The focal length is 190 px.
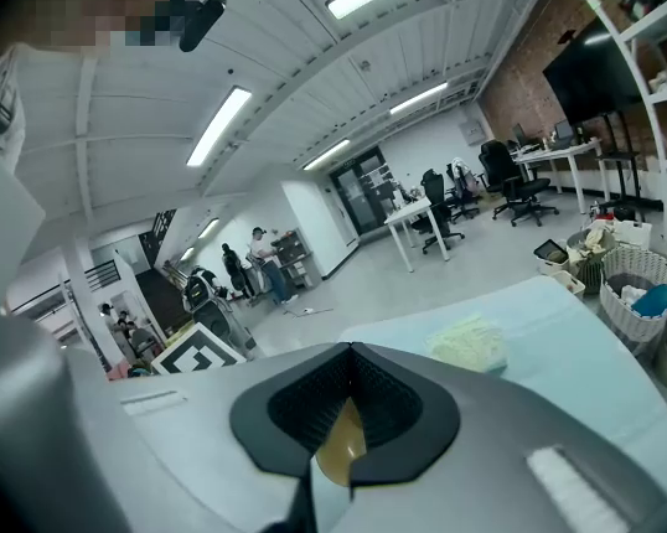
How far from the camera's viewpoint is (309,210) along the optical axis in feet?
13.932

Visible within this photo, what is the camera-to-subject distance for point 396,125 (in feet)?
12.513

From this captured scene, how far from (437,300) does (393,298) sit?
1.696 feet

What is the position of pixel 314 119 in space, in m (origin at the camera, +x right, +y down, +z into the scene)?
(-0.400, -2.596, 2.782)

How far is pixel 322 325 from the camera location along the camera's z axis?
2211 mm

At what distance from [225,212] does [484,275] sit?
18.285 feet

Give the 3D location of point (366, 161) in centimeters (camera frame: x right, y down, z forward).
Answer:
(82.4, -274.9, 441.5)

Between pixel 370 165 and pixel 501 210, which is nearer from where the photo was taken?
pixel 501 210

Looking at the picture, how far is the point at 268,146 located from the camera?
3.004 m

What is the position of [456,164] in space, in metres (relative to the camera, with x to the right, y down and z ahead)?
(2.272, -1.898, 2.741)

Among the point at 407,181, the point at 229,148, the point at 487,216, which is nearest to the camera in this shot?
the point at 229,148

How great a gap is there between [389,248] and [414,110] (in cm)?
333.1

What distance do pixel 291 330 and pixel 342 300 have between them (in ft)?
2.648

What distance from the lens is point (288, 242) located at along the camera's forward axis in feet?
13.408

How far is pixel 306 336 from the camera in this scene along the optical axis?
214.5cm

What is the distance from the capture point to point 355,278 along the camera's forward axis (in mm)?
3245

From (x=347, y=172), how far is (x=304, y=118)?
2.305m

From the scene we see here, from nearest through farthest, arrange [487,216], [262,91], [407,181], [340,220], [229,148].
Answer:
1. [262,91]
2. [229,148]
3. [487,216]
4. [407,181]
5. [340,220]

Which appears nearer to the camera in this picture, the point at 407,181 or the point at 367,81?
the point at 367,81

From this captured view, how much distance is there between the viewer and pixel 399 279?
2.328 meters

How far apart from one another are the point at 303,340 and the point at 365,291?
1.013 metres

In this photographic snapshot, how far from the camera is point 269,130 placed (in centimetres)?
256.3

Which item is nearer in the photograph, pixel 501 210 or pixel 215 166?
pixel 501 210
